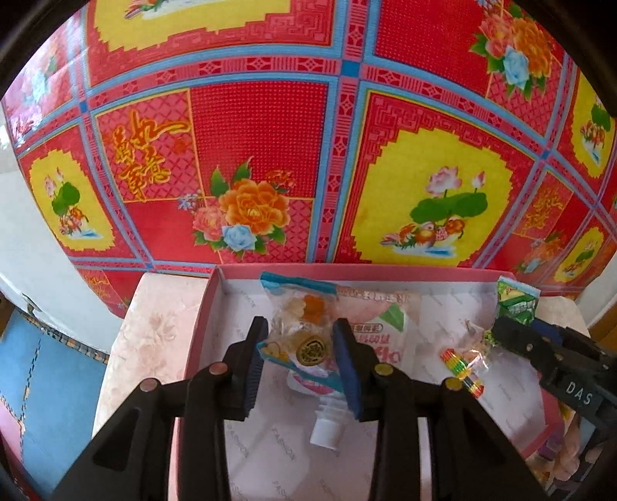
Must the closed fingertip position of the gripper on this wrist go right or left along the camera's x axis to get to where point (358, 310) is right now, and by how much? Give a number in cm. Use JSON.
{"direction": "right", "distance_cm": 3.3}

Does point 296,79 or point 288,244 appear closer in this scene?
point 296,79

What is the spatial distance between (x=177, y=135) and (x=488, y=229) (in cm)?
22.0

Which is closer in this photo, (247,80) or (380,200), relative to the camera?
(247,80)

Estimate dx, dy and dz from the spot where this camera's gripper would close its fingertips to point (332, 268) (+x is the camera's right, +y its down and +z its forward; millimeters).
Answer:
(24, -29, 37)

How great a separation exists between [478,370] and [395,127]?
0.18 metres

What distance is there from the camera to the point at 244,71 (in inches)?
3.09

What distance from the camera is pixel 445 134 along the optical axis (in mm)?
96

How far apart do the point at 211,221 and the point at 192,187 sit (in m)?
0.03

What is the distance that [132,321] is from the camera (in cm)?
15.3

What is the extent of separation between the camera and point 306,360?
9.4 centimetres

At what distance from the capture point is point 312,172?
0.395 ft

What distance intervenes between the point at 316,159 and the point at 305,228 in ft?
0.16

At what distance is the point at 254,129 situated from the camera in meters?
0.10

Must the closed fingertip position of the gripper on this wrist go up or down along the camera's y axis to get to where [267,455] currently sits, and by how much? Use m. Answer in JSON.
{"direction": "down", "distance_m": 0.080}

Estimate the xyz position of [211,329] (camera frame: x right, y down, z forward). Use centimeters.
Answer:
(-5.8, 4.5, 14.5)

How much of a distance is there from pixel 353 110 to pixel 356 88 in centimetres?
1.2

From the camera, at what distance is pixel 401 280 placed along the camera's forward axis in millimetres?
178

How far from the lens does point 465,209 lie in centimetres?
13.0

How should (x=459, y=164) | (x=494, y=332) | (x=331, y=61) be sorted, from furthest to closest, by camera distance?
(x=494, y=332) → (x=459, y=164) → (x=331, y=61)

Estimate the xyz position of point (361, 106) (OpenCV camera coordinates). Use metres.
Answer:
(0.030, -0.073, 0.092)

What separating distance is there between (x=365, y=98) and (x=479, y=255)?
6.38 inches

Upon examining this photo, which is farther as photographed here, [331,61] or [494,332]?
[494,332]

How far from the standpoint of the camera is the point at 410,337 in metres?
0.12

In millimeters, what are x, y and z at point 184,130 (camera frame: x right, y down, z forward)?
(-59, -67, 98)

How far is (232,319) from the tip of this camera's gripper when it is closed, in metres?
0.06

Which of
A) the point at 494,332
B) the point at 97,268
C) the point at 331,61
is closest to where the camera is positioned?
the point at 331,61
